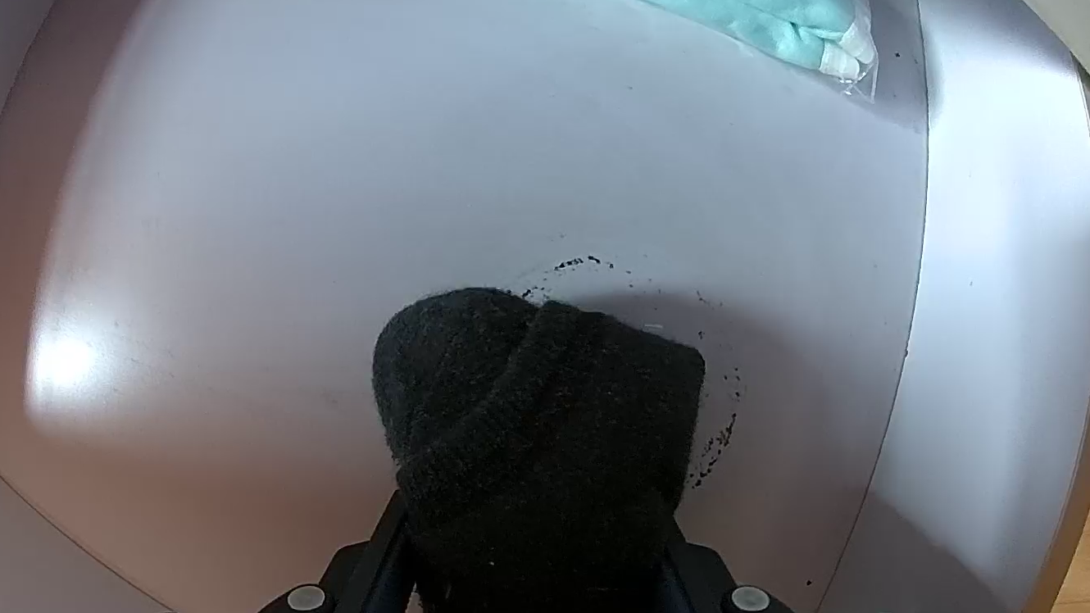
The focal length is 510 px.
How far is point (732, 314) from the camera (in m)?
0.133
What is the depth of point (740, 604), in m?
0.070
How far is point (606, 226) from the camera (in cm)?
13.1
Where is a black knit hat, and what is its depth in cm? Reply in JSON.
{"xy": [541, 429], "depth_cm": 9.4}
